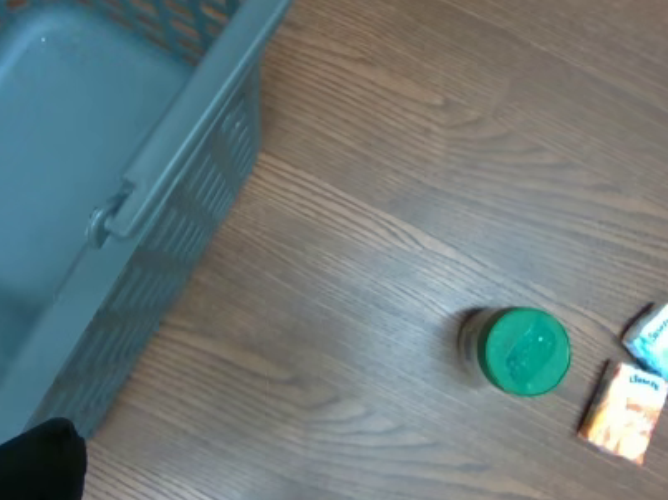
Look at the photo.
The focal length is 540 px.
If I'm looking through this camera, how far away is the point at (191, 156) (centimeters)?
24.0 cm

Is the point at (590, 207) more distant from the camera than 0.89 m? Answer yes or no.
no

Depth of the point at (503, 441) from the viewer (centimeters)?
45.8 cm

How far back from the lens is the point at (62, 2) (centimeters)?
48.8 cm

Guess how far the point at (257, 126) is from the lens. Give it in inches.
15.8 in

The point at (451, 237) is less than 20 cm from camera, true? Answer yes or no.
no

